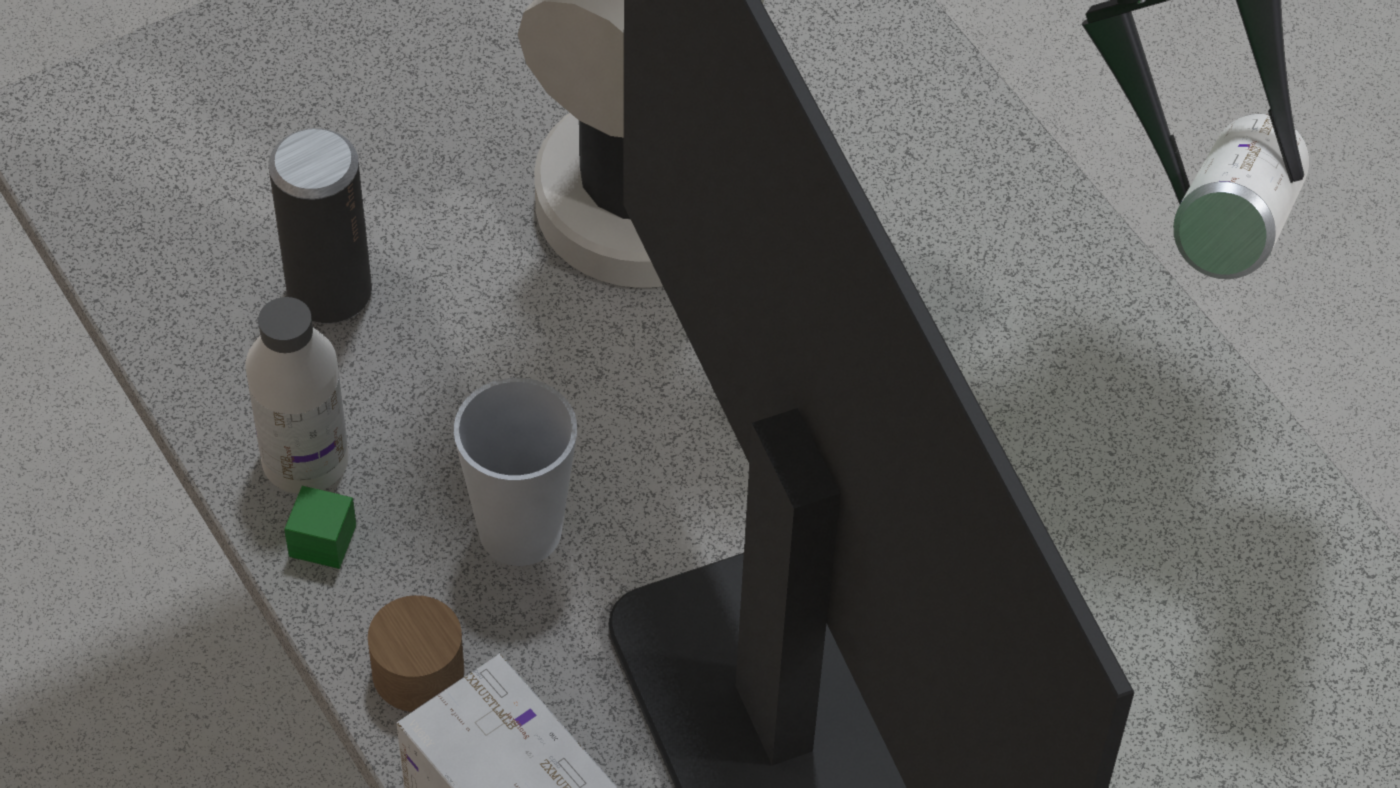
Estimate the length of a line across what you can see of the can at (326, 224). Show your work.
Actual span ≈ 5.1 cm
Endpoints: (278, 230), (364, 221)
Span in pixels = √((364 − 278)² + (230 − 221)²) = 86 px
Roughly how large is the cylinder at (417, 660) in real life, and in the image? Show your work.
Actual span ≈ 6.2 cm
Endpoints: (409, 596), (423, 704)
Span in pixels = √((423 − 409)² + (704 − 596)²) = 109 px
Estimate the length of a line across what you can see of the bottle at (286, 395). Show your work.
Actual span ≈ 5.2 cm
Endpoints: (251, 401), (340, 387)
Span in pixels = √((340 − 251)² + (401 − 387)²) = 90 px
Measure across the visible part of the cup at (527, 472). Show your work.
Actual span ≈ 6.0 cm
Endpoints: (463, 472), (570, 472)
Span in pixels = 570 − 463 = 107 px
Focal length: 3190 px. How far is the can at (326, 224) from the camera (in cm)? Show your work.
Depth = focal length × actual span / span in pixels = 3190 × 5.1 / 86 = 189.2 cm
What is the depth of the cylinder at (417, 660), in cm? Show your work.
Depth = focal length × actual span / span in pixels = 3190 × 6.2 / 109 = 181.4 cm
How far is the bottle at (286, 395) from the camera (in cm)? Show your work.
Depth = focal length × actual span / span in pixels = 3190 × 5.2 / 90 = 184.3 cm
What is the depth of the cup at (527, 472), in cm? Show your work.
Depth = focal length × actual span / span in pixels = 3190 × 6.0 / 107 = 178.9 cm
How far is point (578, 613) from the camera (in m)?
1.866
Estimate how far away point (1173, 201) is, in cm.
286.0
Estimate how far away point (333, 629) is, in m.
1.856
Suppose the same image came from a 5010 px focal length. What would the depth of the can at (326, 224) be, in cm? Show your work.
Depth = focal length × actual span / span in pixels = 5010 × 5.1 / 86 = 297.1 cm
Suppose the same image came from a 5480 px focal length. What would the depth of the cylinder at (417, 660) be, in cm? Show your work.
Depth = focal length × actual span / span in pixels = 5480 × 6.2 / 109 = 311.7 cm
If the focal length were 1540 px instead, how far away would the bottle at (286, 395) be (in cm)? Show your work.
Depth = focal length × actual span / span in pixels = 1540 × 5.2 / 90 = 89.0 cm
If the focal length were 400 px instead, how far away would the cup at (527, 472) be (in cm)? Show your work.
Depth = focal length × actual span / span in pixels = 400 × 6.0 / 107 = 22.4 cm
